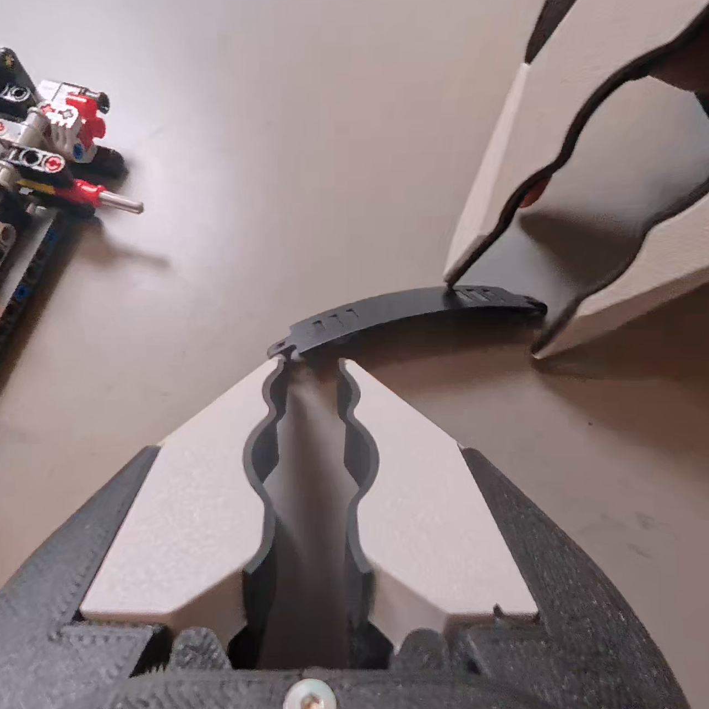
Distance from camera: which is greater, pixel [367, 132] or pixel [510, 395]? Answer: Pixel [367, 132]
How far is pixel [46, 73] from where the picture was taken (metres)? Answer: 0.20m
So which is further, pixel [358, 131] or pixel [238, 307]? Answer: Pixel [358, 131]
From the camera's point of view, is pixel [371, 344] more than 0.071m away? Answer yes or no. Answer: Yes
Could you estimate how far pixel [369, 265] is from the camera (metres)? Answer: 0.18m
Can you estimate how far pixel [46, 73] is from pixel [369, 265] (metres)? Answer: 0.17m
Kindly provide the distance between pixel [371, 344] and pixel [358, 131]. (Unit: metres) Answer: 0.10m
